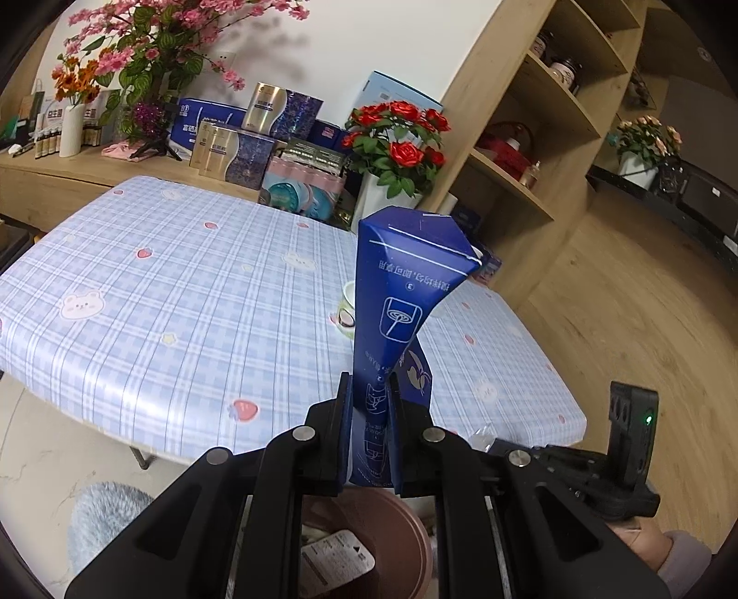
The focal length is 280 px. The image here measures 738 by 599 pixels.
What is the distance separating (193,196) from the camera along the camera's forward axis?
20.55 inches

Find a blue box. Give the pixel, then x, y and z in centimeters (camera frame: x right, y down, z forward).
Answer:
(406, 295), at (1.2, -0.3, 8.6)

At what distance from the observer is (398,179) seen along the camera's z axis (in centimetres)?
62.8

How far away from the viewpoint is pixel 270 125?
2.252 ft

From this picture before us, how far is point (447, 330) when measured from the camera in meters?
0.551

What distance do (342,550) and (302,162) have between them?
37.58 inches

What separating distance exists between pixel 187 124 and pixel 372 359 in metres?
1.044

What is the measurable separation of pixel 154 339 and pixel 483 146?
3.495 ft

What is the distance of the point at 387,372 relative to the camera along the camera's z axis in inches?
3.88

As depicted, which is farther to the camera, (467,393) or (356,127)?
(356,127)

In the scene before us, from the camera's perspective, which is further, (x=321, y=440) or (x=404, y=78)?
(x=404, y=78)

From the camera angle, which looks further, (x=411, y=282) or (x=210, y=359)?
(x=210, y=359)

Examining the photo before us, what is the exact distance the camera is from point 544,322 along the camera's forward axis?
2.836 feet

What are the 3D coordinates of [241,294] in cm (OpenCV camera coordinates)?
(-17.3, -1.7, 36.7)

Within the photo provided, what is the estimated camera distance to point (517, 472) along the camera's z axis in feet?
0.183

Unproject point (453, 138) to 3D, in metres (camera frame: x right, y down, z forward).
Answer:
(0.247, -0.481, 0.681)

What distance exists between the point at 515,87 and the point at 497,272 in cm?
72.5

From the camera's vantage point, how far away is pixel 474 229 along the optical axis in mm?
1125

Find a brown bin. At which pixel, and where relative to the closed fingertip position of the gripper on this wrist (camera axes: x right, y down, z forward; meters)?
(397, 525), offset (0.051, 0.336, 0.242)
